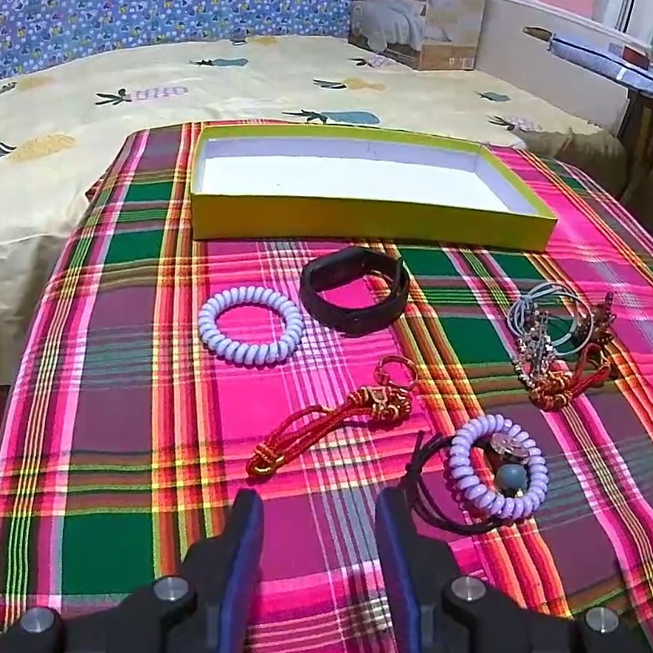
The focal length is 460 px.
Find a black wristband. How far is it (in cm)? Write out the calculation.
Pixel: (337, 268)
Edges: (301, 275), (405, 305)
Span in pixels = √((405 - 301)² + (305 - 275)²) = 108 px
Physical span ≈ 6.0 cm
Depth = focal length · physical span / span in pixels = 460 · 6.0 / 108 = 25.6 cm
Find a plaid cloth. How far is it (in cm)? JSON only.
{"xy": [128, 442], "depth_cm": 18.3}
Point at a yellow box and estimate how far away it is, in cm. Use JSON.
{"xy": [259, 178], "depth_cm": 34.8}
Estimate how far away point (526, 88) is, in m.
1.198
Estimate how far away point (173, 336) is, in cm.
22.5
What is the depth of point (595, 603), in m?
0.153
